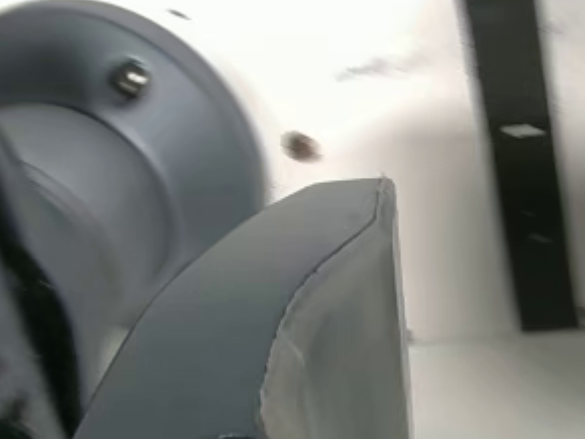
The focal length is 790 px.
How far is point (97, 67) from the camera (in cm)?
21.0
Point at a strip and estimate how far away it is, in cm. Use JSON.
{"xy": [505, 59], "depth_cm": 20.3}
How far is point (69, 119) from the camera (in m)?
0.208
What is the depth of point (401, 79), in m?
0.210
